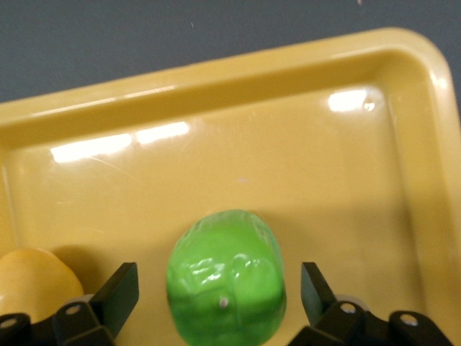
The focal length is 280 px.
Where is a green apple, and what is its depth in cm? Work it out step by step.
Position in the image: (225, 277)
Edges: (166, 277), (284, 277)
Apparent size = 284 - 166 = 118 px
Actual size: about 5.8 cm
Depth = focal length * actual size / apparent size = 280 * 5.8 / 118 = 13.8 cm
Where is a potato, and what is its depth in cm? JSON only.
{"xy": [32, 281], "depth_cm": 15.8}
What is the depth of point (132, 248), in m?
0.205
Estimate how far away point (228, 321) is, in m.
0.127
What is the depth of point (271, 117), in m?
0.201
